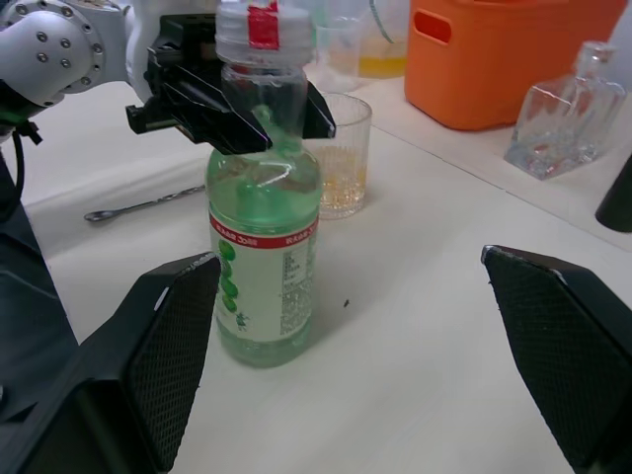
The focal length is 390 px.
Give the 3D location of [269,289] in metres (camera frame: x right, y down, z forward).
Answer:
(-0.025, 0.030, 0.205)

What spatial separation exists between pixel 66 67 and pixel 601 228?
17.64 inches

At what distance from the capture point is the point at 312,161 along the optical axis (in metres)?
0.18

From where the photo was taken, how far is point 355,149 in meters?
0.32

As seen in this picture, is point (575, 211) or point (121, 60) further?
point (575, 211)

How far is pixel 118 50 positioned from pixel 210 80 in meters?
0.10

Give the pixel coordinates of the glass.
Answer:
(342, 148)

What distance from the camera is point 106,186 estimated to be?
39.1 centimetres

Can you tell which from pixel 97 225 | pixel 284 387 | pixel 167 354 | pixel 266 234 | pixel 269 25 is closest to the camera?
pixel 167 354

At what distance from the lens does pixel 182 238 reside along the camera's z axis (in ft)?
1.09

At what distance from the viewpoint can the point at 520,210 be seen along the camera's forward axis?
37.4 cm

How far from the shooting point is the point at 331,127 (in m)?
0.20

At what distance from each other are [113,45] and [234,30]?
0.15 metres

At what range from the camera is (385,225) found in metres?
0.35

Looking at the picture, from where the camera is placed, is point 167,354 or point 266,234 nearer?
point 167,354

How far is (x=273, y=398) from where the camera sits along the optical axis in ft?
0.75

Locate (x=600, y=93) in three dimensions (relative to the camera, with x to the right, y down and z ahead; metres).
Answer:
(0.280, -0.137, 0.373)

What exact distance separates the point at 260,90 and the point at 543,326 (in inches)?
5.02
